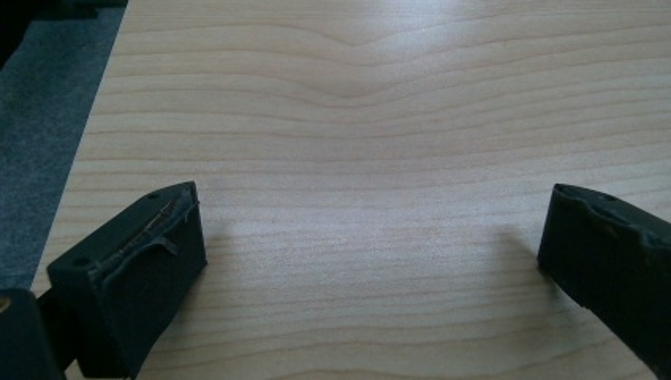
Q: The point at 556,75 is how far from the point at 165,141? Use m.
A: 0.14 meters.
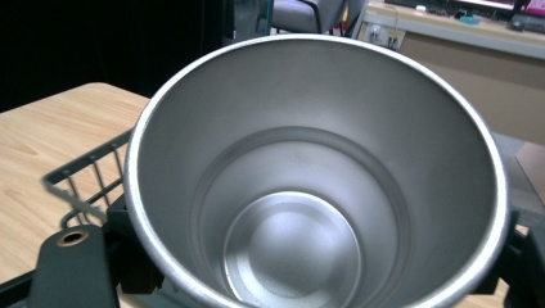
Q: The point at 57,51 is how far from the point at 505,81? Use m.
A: 1.79 meters.
